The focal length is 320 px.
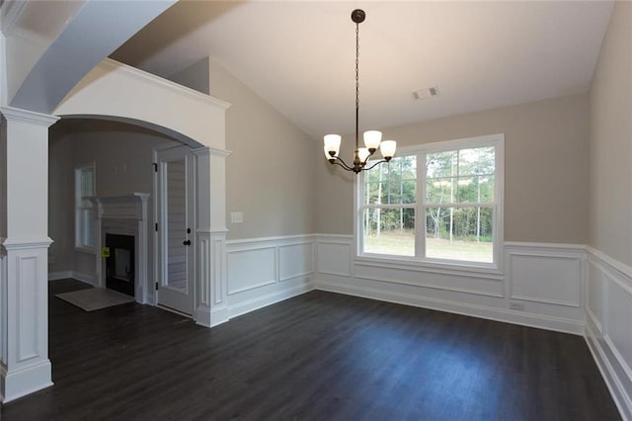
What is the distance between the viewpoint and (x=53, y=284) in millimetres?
5711

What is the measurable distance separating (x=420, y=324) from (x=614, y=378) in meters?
1.69

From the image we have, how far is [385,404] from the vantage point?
2191 mm

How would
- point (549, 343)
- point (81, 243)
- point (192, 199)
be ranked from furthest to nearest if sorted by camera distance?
point (81, 243)
point (192, 199)
point (549, 343)

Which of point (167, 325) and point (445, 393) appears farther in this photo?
point (167, 325)

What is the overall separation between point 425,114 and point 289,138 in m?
1.97

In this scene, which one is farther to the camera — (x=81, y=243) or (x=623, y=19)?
(x=81, y=243)

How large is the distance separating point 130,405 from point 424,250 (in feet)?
11.9

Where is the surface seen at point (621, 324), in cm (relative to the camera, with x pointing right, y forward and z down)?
(210, 219, 78)

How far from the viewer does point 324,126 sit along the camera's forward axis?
4.95 meters

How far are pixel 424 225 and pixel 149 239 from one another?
12.5 feet

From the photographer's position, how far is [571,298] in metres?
3.44

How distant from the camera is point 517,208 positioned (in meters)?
3.73

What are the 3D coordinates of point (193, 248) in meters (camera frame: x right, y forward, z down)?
(-1.50, 3.88, 0.46)

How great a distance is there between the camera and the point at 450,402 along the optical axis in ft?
7.27

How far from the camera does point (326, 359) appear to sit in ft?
9.36

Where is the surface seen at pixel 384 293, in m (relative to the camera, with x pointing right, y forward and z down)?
(1.01, 4.68, 1.21)

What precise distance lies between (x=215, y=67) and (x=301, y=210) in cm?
236

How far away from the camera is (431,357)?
2.89 meters

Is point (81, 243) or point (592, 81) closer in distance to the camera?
point (592, 81)

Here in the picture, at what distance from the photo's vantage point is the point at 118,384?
2.41 meters

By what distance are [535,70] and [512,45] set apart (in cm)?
47

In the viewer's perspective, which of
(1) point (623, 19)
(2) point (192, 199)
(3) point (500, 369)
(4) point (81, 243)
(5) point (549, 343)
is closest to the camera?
(1) point (623, 19)
